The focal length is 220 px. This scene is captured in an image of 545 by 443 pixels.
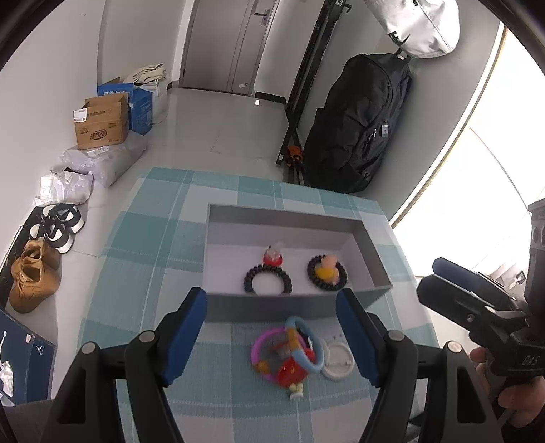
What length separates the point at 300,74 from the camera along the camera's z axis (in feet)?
5.804

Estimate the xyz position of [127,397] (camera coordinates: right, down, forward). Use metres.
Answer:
(-0.120, 0.142, 0.106)

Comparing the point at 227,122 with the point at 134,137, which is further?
the point at 227,122

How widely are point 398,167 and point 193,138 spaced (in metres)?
1.163

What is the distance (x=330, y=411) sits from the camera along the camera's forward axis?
0.142 metres

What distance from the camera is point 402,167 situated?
46.0 cm

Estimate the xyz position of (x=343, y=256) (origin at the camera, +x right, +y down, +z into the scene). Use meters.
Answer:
(0.094, 0.046, 0.278)

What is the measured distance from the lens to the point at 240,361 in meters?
0.164

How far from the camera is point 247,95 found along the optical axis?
2166 mm

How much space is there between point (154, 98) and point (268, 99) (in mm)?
1437

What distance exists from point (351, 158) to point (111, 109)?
3.237 feet

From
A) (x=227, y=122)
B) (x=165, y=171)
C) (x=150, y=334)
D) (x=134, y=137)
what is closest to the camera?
(x=150, y=334)

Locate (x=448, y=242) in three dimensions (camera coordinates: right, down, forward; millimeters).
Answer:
(601, 58, 570)

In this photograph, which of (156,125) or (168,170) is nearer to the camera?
(168,170)

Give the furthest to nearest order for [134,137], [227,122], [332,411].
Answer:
[227,122], [134,137], [332,411]

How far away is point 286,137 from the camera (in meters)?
1.091

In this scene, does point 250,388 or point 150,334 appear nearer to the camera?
point 150,334

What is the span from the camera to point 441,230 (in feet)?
1.712

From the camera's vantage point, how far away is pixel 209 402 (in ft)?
0.424

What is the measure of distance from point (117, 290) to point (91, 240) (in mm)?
659

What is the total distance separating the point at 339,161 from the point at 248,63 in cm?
207.2

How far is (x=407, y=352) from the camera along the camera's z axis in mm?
58

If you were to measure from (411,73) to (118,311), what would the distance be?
2.407ft
